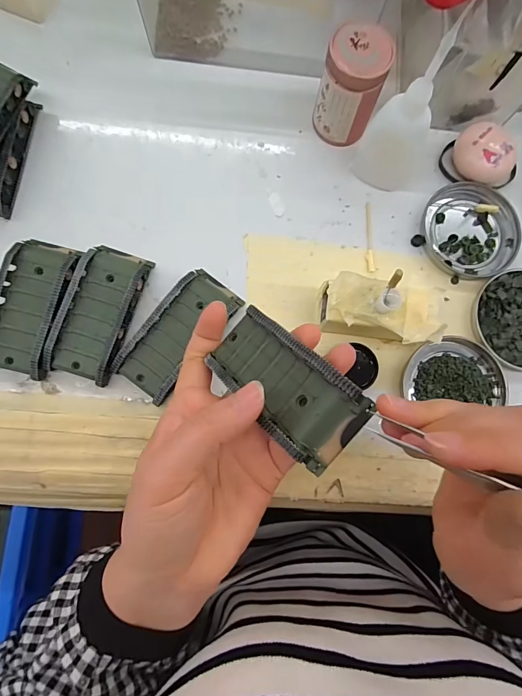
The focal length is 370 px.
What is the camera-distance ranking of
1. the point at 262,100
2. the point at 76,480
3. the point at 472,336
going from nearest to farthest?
the point at 76,480 < the point at 472,336 < the point at 262,100

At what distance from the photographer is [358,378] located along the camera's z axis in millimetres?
279

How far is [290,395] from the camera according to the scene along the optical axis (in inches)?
7.11

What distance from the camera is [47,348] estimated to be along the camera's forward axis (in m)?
0.259

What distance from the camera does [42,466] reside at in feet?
0.833

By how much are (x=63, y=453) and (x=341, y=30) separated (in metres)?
0.341

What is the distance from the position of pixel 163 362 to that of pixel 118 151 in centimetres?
17.3

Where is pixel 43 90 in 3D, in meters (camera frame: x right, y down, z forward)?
(-0.172, -0.203, 0.311)

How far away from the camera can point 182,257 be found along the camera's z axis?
0.293m

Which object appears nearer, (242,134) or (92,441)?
(92,441)

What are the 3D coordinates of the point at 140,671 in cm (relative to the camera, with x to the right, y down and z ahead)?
(-7.2, 19.3, 21.6)

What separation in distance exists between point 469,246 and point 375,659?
0.954 ft

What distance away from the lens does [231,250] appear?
0.967ft

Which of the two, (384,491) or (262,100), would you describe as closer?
(384,491)

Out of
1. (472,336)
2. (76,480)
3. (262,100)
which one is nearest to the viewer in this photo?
(76,480)

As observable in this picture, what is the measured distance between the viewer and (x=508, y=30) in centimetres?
31.8

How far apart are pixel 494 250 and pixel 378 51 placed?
0.169 meters

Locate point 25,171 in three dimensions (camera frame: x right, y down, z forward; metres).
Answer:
(-0.181, -0.135, 0.299)

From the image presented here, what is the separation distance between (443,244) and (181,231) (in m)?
0.209

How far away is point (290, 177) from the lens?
12.19 inches

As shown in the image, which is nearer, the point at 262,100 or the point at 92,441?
the point at 92,441

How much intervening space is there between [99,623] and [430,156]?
0.406m

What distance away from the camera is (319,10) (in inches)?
13.65
